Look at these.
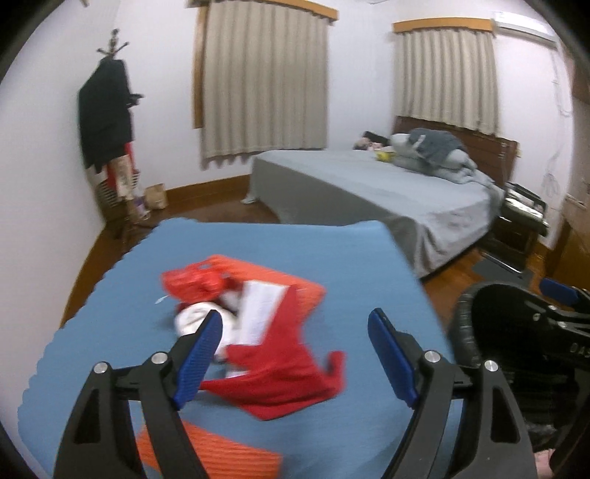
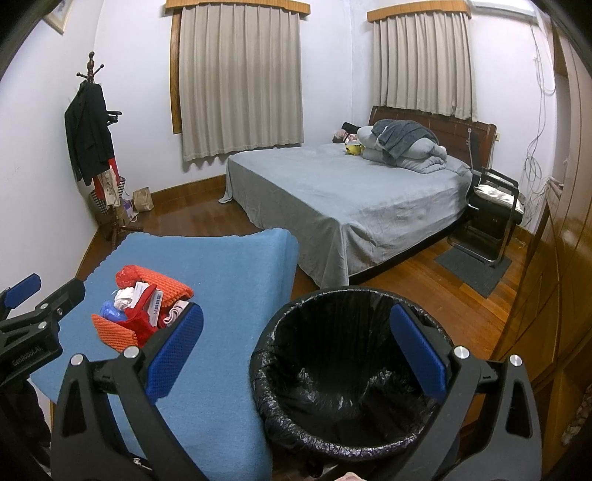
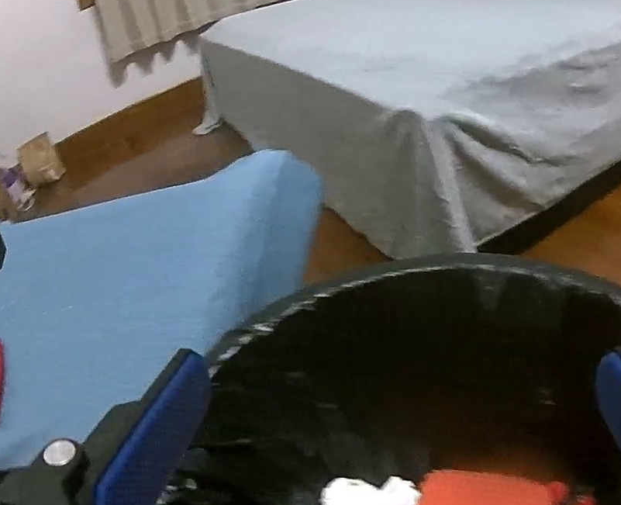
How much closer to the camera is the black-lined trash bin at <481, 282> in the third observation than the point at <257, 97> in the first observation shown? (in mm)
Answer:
1719
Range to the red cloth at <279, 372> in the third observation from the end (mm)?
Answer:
167
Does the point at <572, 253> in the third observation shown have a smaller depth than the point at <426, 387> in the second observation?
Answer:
no
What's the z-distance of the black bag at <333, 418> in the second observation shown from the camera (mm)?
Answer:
350
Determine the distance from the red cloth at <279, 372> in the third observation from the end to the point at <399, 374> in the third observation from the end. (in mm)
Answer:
124
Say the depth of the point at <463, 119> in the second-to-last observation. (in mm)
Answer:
1623
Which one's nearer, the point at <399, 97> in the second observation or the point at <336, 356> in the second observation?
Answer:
point at <336, 356> in the second observation
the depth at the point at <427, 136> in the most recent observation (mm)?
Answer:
731
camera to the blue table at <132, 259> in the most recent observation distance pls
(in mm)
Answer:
472
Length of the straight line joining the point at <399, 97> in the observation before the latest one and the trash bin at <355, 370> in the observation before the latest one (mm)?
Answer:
2943
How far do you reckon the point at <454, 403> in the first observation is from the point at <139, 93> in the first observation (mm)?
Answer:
2759
